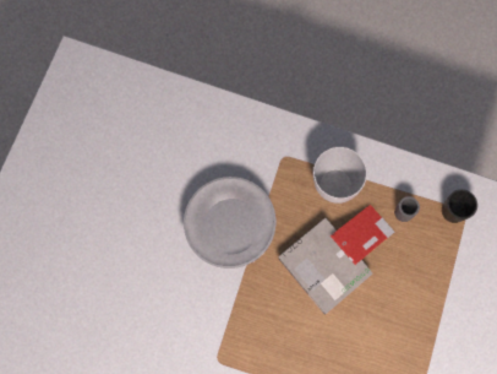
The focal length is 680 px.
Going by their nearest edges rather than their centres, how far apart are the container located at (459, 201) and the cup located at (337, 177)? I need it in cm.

13

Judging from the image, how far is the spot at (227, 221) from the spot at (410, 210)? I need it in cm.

30

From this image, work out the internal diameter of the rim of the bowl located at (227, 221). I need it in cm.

14

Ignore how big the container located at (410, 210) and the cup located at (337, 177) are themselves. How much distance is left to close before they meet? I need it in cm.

6

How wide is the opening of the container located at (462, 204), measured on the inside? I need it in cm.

4

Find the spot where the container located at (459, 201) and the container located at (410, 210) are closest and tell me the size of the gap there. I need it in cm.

4

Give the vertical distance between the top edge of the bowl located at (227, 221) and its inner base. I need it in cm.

4

